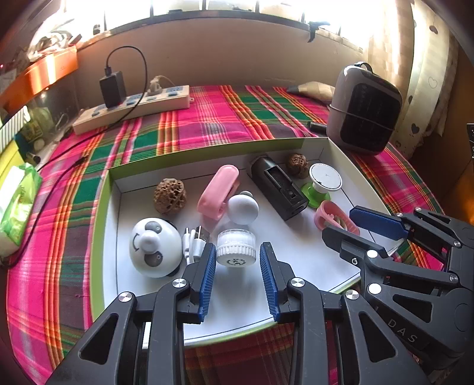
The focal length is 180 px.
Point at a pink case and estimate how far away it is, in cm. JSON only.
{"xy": [222, 186], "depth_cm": 14.4}
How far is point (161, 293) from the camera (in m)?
0.069
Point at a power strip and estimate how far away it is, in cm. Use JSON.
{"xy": [173, 98], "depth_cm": 27.0}
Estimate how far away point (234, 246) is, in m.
0.109
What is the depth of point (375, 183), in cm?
20.3
